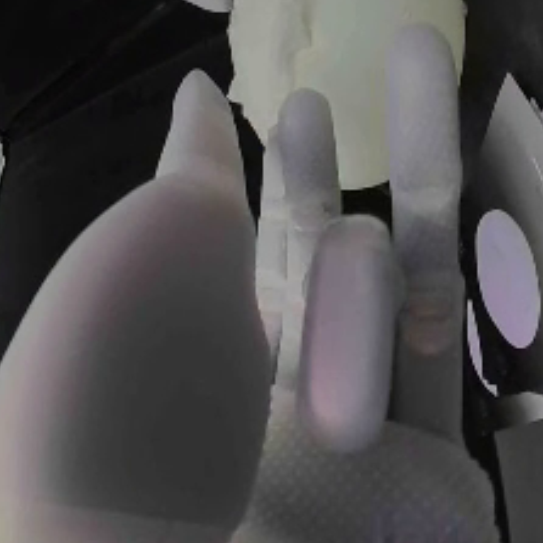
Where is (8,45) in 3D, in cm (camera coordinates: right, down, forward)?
(-112.5, -78.8, 99.0)

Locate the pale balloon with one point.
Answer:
(351, 3)

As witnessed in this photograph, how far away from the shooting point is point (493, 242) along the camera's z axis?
0.220m

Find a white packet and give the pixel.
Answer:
(534, 288)

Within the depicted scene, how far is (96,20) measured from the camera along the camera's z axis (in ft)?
3.543

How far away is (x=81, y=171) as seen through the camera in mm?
1136

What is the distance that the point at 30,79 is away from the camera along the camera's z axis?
3.824 feet

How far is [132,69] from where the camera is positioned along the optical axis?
3.807 ft

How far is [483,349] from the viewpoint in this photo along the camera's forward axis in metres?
0.268

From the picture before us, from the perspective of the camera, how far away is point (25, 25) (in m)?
0.957

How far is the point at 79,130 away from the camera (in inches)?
47.29
